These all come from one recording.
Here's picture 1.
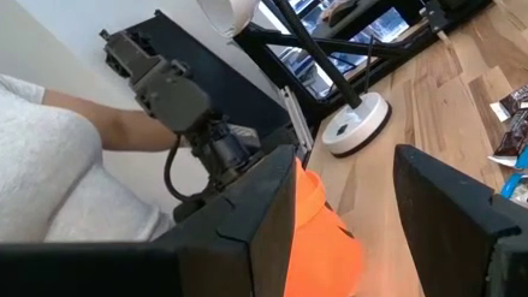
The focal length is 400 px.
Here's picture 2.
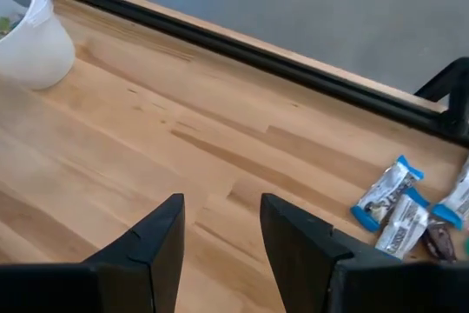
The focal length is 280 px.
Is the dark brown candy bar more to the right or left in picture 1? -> right
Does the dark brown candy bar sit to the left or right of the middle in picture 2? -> right
